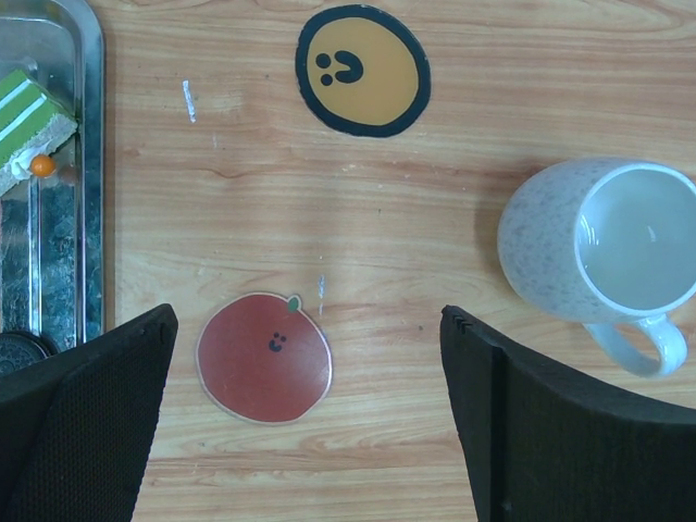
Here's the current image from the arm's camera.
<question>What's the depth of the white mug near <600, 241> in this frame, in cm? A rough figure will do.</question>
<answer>31 cm</answer>
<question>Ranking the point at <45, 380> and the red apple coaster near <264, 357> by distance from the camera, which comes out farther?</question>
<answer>The red apple coaster near <264, 357></answer>
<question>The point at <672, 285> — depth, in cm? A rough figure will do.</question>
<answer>25 cm</answer>
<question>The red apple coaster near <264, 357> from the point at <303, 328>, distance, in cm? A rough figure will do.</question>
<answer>3 cm</answer>
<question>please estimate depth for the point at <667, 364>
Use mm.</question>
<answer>254 mm</answer>
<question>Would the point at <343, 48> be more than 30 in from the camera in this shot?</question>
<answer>No</answer>
